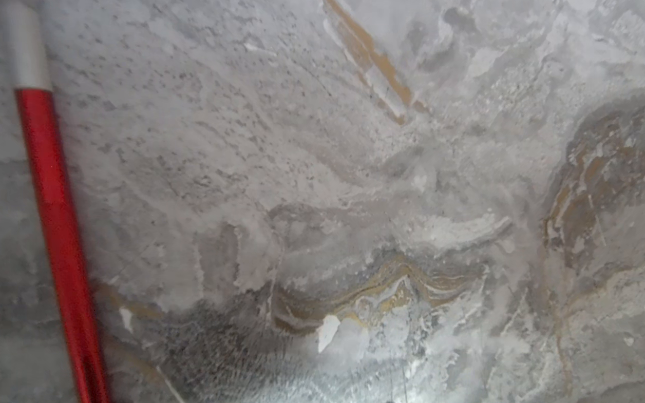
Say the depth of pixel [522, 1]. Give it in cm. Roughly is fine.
~14 centimetres.
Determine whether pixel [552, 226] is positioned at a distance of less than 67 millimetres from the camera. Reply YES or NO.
NO.
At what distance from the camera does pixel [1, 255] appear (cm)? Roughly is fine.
~11 centimetres.
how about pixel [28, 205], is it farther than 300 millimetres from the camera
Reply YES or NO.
NO.
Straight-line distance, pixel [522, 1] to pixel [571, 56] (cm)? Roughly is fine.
~3 centimetres.
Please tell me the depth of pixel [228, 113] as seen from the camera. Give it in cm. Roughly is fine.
~12 centimetres.
